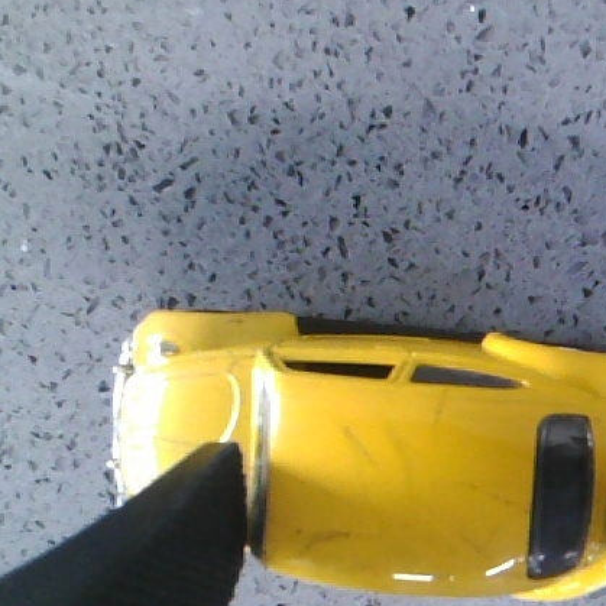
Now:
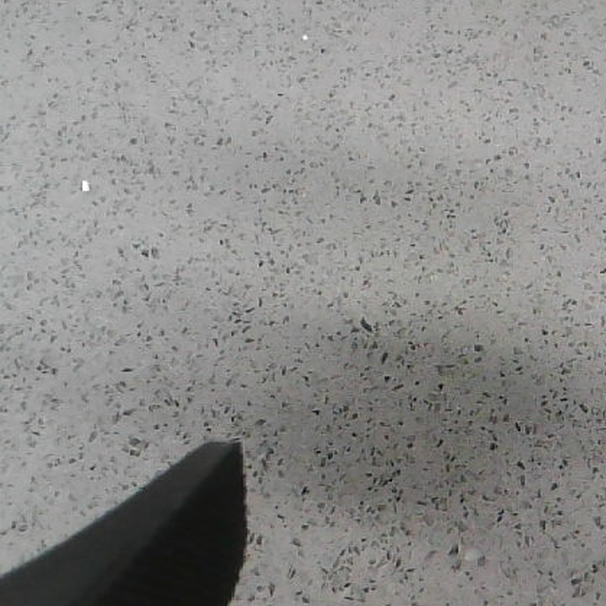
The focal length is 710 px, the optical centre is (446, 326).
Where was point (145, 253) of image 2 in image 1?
out of view
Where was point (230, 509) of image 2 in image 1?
on the gripper
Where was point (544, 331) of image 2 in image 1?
out of view
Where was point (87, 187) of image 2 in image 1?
out of view
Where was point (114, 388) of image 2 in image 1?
out of view
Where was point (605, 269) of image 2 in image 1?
out of view
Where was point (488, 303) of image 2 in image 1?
out of view
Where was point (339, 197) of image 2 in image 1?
out of view
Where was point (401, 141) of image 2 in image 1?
out of view
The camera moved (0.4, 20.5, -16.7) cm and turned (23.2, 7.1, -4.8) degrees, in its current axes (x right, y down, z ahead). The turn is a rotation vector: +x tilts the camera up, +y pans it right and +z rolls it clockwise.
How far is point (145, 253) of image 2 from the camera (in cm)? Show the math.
Same point in image 1: out of view, so can't triangulate
Depth ~ 26.0 cm
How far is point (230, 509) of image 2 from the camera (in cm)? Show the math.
Same point in image 1: it moves with the camera, so can't triangulate
Depth ~ 10.8 cm
